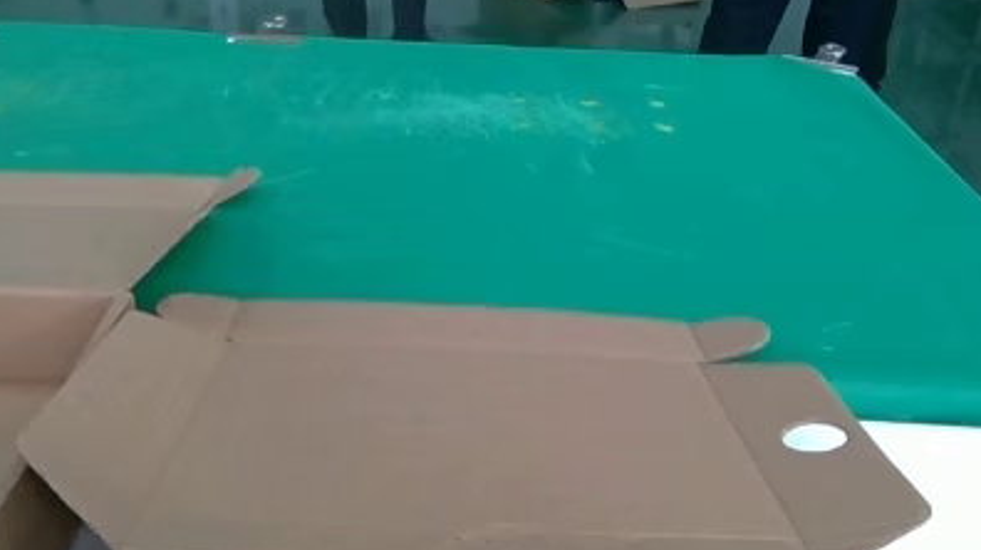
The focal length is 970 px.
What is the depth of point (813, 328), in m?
0.512
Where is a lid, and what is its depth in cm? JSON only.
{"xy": [491, 444], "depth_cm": 38.6}
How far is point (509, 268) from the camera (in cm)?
56.2
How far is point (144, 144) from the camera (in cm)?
71.8
